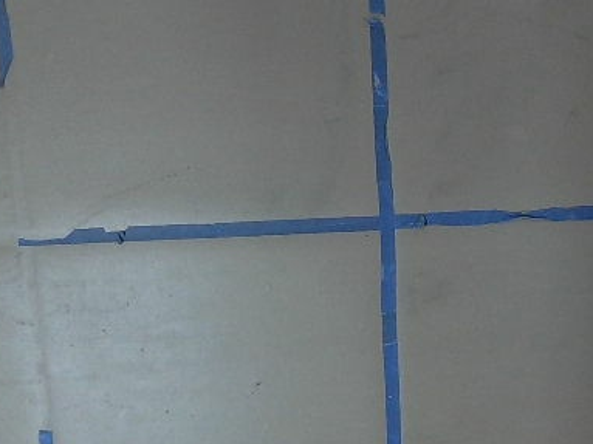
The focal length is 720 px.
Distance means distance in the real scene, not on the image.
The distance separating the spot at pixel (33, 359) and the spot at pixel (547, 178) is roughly 374mm.
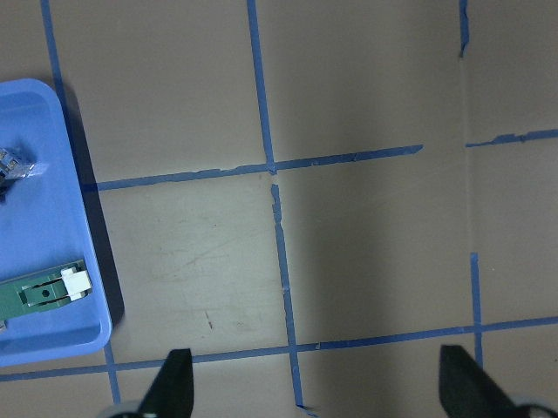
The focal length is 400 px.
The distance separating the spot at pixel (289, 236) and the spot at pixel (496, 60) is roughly 323mm.
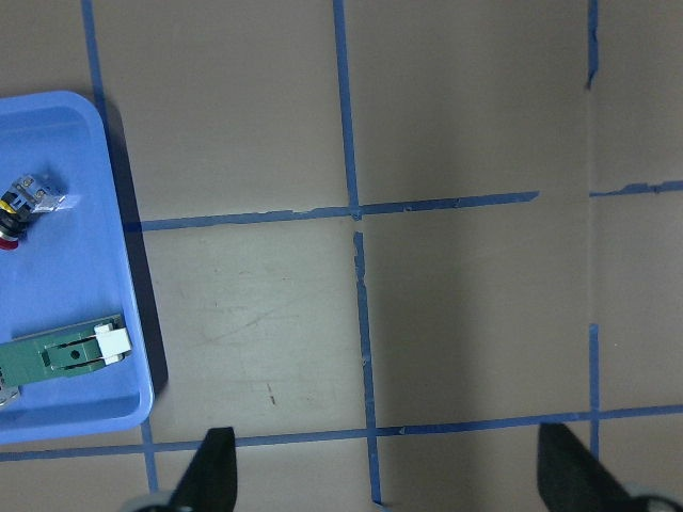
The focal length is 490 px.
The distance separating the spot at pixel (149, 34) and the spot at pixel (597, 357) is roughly 557mm.
